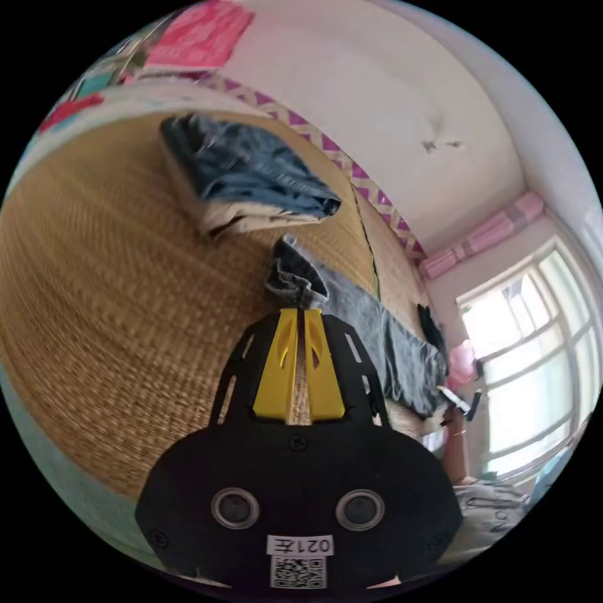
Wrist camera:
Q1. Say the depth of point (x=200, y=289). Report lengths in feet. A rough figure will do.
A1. Approximately 1 foot

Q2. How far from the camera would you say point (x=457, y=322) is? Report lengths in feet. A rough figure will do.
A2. Approximately 8 feet

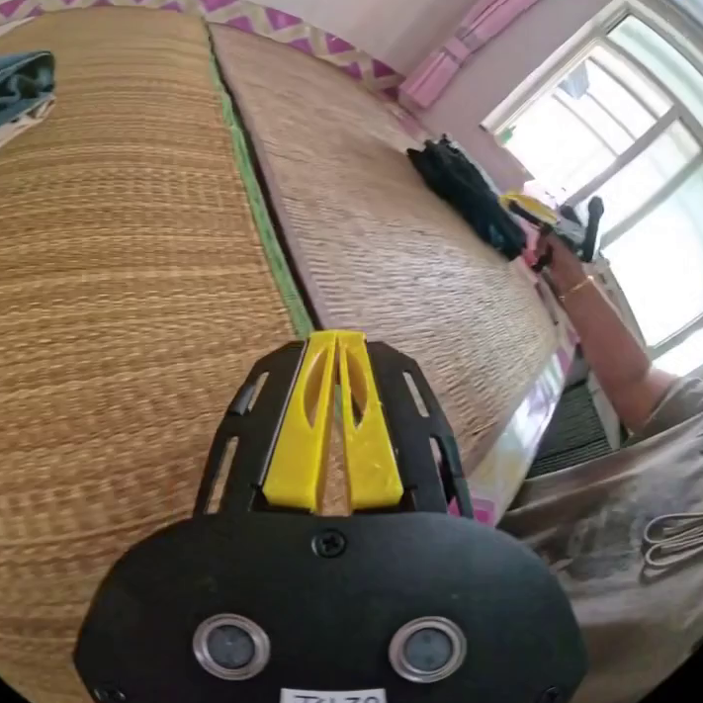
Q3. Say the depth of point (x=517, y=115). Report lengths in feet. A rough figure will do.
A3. Approximately 6 feet

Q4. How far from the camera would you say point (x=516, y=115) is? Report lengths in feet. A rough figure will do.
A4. Approximately 6 feet

